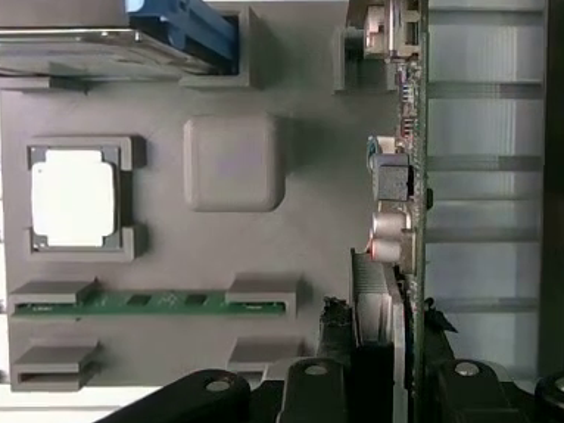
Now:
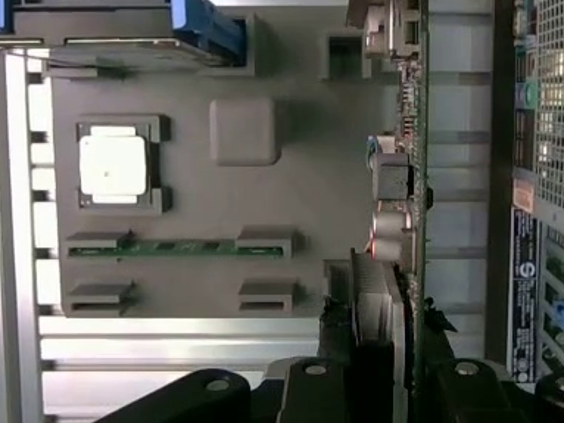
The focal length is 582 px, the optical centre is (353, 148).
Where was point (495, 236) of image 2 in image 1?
[549, 286]
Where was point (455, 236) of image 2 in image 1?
[496, 284]
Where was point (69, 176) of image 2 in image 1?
[20, 211]
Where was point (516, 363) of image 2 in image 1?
out of view
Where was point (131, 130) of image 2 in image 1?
[97, 155]
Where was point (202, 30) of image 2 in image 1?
[172, 18]
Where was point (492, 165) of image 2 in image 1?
[545, 198]
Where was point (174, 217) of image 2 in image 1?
[150, 263]
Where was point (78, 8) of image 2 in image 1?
out of view
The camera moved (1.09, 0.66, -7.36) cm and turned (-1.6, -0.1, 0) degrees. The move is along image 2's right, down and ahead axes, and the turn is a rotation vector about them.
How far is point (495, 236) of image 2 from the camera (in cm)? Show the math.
Match in image 1: (549, 286)
Lens distortion: small
With the camera's turn undone = (549, 286) rotated by (1.6, 0.1, 0) degrees = (549, 269)
Shift in x = 549 - 495 = 54 px
Pixels from centre = 549 - 353 = 196 px
Depth = (focal length * move right - pixels from centre * move ahead) / shift = (582 * 1.09 - 196 * (-7.36)) / 54 = (634.38 - (-1442.56)) / 54 = 2076.94 / 54 = 38.5 cm
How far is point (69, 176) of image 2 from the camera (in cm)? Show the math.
Match in image 1: (20, 211)
Lens distortion: small
With the camera's turn undone = (20, 211) rotated by (1.6, 0.1, 0) degrees = (22, 195)
Shift in x = 22 - 69 = -47 px
Pixels from centre = 22 - 353 = -331 px
Depth = (focal length * move right - pixels from centre * move ahead) / shift = (582 * 1.09 - (-331) * (-7.36)) / (-47) = (634.38 - 2436.16) / (-47) = -1801.78 / (-47) = 38.3 cm
